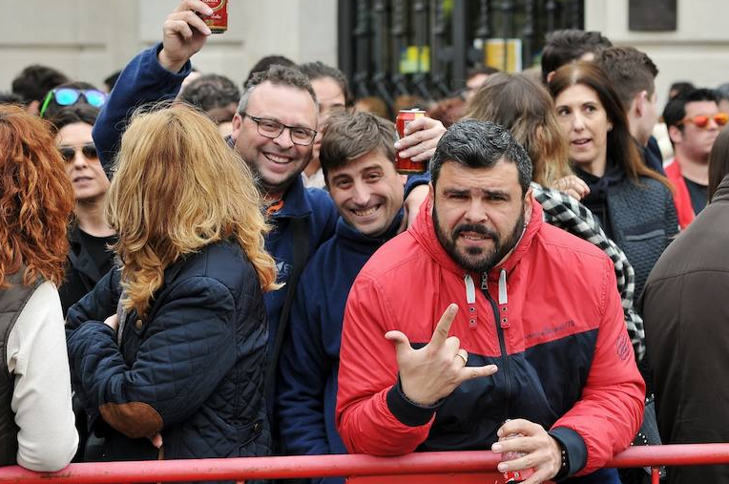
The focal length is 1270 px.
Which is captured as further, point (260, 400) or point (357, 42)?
point (357, 42)

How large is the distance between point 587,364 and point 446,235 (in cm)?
56

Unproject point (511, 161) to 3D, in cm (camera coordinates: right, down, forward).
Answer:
(43, -23, 372)

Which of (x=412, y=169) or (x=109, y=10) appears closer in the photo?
(x=412, y=169)

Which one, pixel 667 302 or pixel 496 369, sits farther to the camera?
pixel 667 302

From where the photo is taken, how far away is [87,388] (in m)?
3.69

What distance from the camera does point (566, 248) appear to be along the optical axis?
12.4 ft

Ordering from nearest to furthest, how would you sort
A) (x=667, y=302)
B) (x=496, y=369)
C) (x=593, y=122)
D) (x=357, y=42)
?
1. (x=496, y=369)
2. (x=667, y=302)
3. (x=593, y=122)
4. (x=357, y=42)

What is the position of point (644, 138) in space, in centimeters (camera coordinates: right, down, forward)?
(130, -48, 591)

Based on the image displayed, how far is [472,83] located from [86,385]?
17.5 feet

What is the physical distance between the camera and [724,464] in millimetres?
3792

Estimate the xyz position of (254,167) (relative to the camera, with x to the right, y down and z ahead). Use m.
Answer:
(-0.40, -0.27, 4.58)

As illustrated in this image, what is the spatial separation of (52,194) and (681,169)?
14.8 feet

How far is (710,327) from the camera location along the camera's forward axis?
12.8ft

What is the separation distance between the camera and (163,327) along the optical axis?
363 centimetres

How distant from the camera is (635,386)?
12.3 ft

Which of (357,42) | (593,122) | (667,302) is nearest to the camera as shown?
(667,302)

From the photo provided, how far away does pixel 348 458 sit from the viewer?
3.51m

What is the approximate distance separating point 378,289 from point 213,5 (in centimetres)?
129

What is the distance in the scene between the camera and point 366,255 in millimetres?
4407

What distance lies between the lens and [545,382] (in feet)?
12.0

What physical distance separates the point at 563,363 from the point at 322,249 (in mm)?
1095

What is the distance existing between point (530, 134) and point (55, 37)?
27.5 ft
